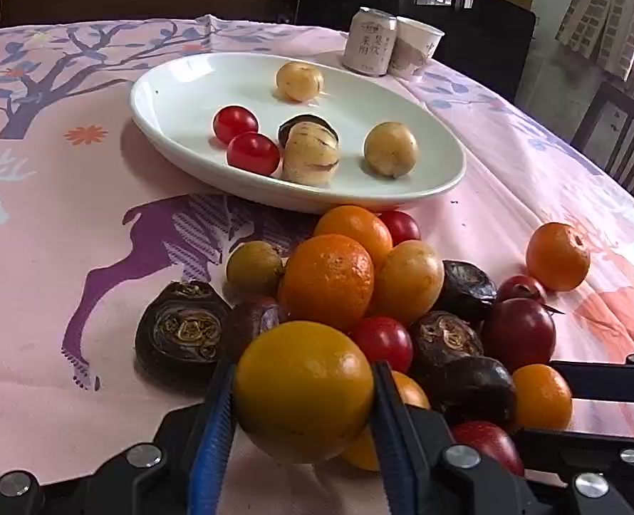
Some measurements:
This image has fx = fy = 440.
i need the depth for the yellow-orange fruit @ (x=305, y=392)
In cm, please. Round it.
10 centimetres
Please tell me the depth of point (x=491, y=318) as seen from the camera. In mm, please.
200 millimetres
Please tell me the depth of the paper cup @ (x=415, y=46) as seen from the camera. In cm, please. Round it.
56 centimetres
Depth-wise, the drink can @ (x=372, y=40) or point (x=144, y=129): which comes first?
Point (x=144, y=129)
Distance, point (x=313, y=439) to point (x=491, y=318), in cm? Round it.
13 centimetres
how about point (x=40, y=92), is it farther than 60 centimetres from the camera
No
